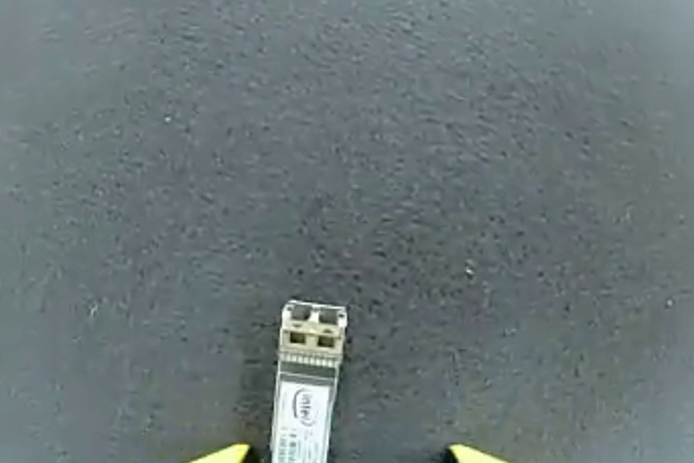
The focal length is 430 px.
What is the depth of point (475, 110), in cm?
9.2
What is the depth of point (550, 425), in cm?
9.7
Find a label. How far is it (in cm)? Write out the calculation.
Position in the image: (303, 407)
Endpoints: (272, 449), (325, 454)
Size in pixels = √((325 − 272)² + (454 − 449)²) = 53 px
Actual size ≈ 1.2 cm
Depth = focal length × actual size / size in pixels = 430 × 1.2 / 53 = 9.7 cm
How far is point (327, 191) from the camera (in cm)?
9.3
